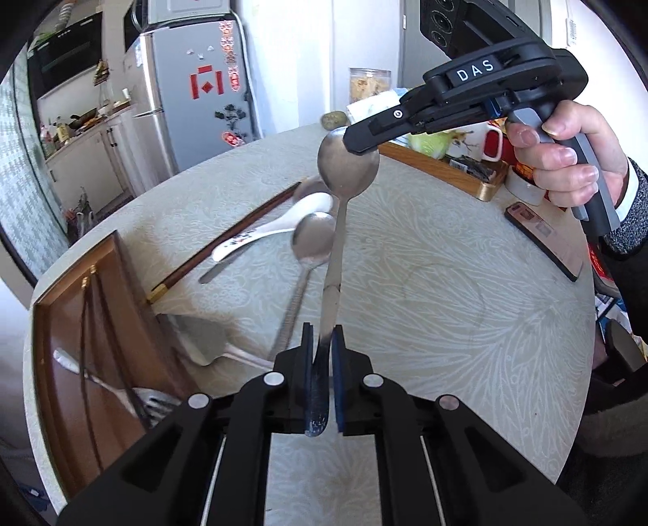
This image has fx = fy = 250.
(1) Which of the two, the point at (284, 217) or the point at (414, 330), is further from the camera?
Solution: The point at (284, 217)
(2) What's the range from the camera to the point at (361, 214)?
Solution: Approximately 271 millimetres
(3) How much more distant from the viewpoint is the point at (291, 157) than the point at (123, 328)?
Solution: Approximately 229 millimetres
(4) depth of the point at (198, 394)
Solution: Approximately 66 millimetres
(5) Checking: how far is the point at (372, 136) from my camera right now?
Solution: Approximately 138 millimetres
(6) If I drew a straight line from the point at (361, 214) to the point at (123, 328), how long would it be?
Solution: Approximately 269 millimetres
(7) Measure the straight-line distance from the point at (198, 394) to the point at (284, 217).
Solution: Approximately 209 millimetres
